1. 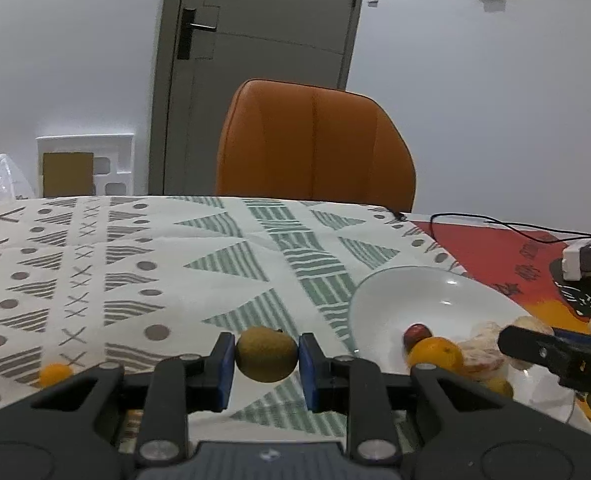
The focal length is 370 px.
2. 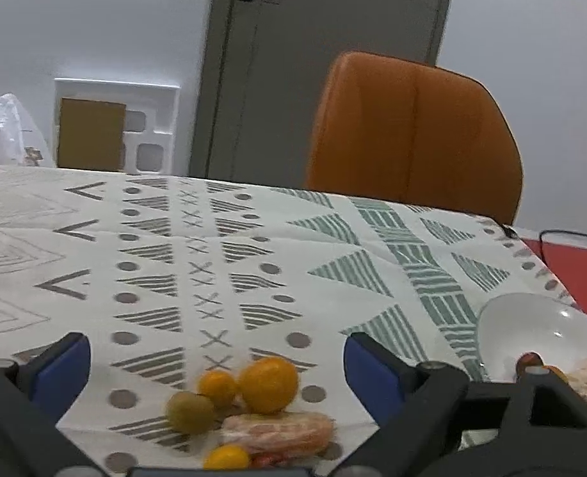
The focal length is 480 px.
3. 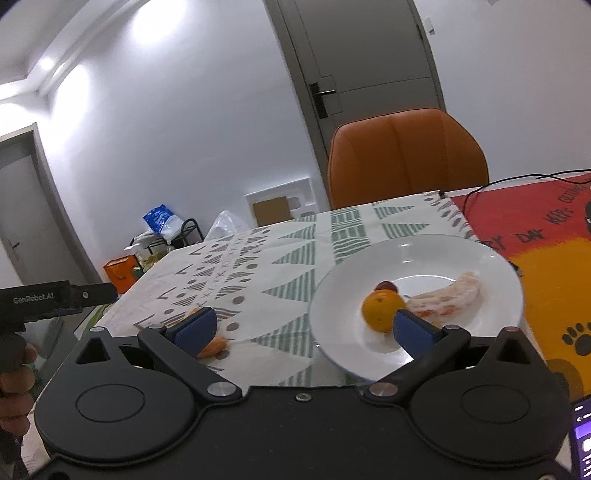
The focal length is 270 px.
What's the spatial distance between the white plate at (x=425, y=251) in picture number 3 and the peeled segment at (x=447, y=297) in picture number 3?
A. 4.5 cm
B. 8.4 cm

B

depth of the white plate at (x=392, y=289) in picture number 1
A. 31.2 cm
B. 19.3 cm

A

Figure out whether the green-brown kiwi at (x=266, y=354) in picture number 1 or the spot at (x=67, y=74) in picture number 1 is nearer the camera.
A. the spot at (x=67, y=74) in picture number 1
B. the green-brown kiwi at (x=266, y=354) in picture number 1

B

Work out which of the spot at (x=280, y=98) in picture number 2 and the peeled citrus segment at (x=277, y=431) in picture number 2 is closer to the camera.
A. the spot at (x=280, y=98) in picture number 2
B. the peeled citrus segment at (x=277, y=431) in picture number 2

B

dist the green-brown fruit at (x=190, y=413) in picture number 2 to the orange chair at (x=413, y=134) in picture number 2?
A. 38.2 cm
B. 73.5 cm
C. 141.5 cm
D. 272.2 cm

B

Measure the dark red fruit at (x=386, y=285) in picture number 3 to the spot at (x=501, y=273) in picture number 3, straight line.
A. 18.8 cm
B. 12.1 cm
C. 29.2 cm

B

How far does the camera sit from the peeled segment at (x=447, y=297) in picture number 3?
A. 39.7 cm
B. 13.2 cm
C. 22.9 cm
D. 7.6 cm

C

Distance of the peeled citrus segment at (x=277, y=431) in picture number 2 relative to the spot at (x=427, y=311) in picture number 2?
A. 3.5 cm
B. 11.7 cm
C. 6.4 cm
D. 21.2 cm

D

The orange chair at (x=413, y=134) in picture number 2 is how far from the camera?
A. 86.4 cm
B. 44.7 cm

A

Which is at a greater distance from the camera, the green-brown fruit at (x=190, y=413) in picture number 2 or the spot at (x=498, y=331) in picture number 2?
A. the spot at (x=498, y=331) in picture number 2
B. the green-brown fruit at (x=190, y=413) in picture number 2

A

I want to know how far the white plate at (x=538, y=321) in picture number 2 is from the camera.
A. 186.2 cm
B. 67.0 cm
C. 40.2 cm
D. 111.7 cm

C

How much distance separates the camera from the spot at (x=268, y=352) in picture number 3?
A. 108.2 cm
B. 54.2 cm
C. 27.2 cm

C

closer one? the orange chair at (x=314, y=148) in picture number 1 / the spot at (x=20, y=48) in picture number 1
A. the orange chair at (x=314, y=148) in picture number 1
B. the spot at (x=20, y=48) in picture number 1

A

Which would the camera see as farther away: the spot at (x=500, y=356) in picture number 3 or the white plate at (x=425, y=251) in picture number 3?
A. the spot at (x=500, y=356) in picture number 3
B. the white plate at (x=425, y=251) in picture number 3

B

